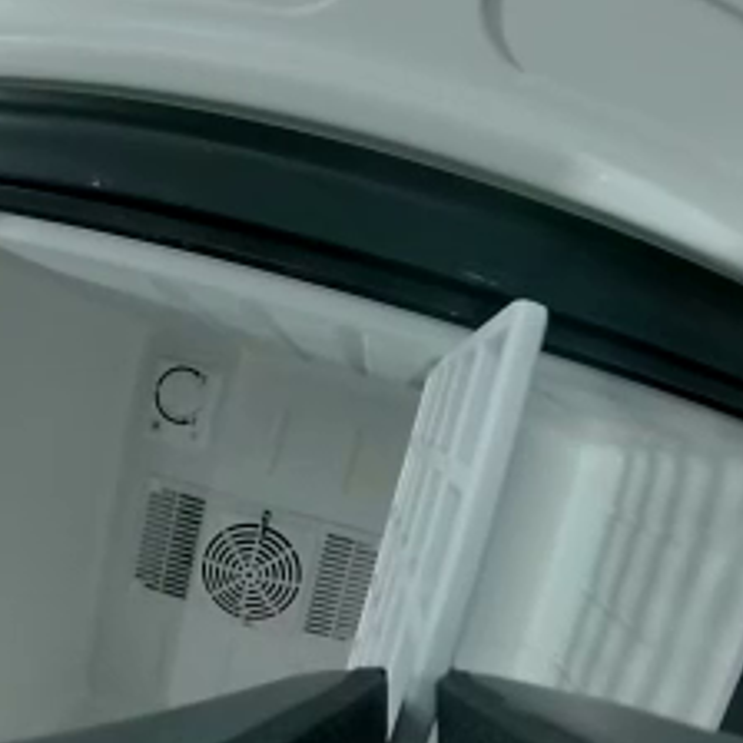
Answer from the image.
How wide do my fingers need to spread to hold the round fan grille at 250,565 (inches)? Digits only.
3.3

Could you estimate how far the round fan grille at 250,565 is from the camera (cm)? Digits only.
39.6

